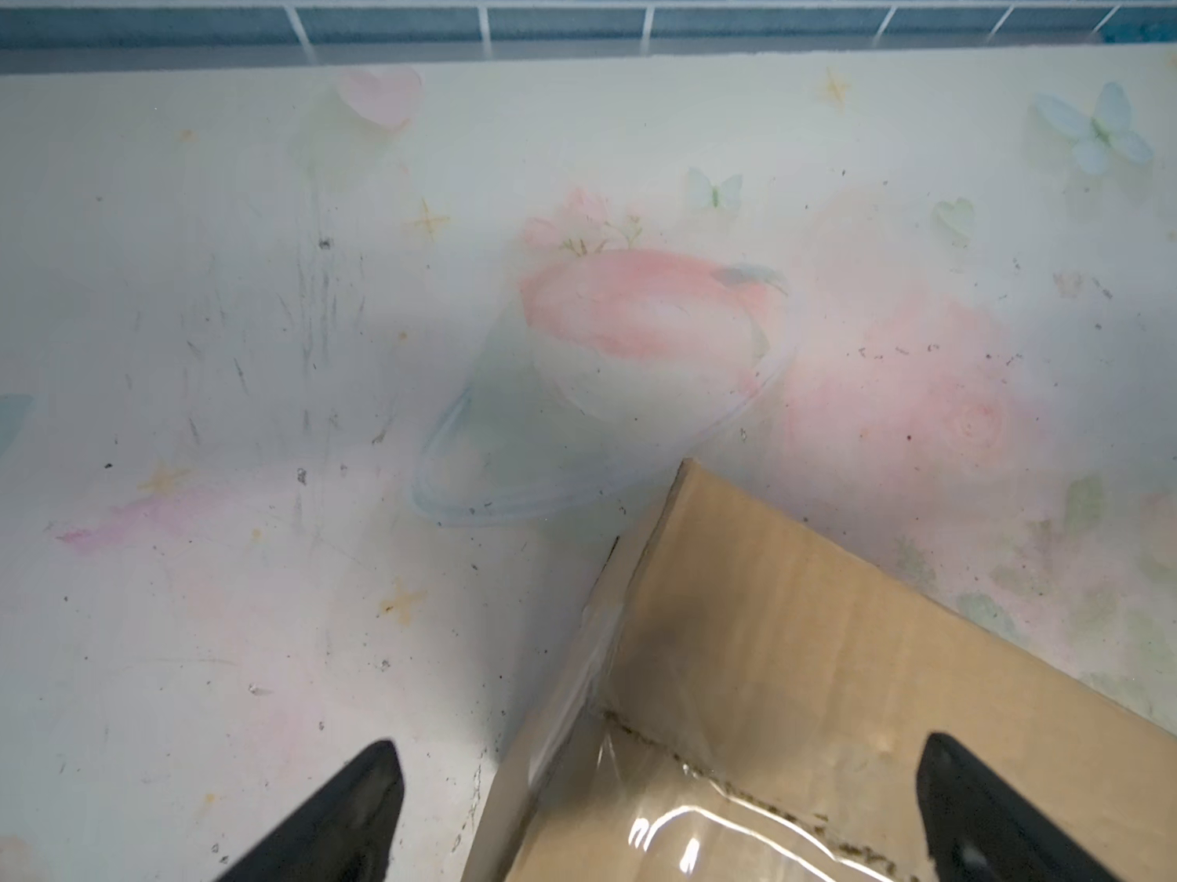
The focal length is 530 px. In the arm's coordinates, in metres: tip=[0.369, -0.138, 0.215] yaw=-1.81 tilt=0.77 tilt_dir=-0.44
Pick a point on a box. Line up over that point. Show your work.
Box: pixel (714, 749)
Spot straight below the gripper: (624, 728)
Error right in the picture ≈ 0.022 m
Error up in the picture ≈ -0.005 m
Picture right, in the arm's axes = (cos(yaw), sin(yaw)) = (cos(-1.81), sin(-1.81)) = (-0.237, -0.972)
Picture up, in the arm's axes = (-sin(yaw), cos(yaw)) = (0.972, -0.237)
Move = error right × picture right + error up × picture up = 0.022 × (-0.237, -0.972) + (-0.005) × (0.972, -0.237) = (-0.010, -0.020) m
Target = tip + move = (0.369, -0.138) + (-0.010, -0.020) = (0.359, -0.158) m
Distance to move = √((-0.010)² + (-0.020)²) = 0.022 m
Lined up before moving (within 0.02 m)? 0.022 ≥ 0.02, so no
